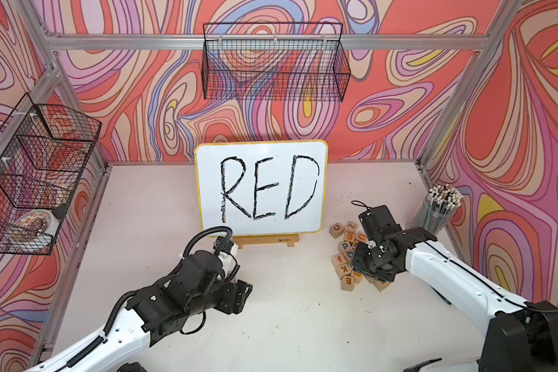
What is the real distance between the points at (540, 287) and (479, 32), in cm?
66.3
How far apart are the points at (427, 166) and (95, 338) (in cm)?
121.6
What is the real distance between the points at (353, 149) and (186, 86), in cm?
62.8
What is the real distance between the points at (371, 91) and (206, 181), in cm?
59.7
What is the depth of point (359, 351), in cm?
83.1
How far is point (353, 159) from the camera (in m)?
1.254
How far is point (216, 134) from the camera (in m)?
1.181
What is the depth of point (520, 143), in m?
0.823
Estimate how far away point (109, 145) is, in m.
1.195
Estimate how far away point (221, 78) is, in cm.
102.4
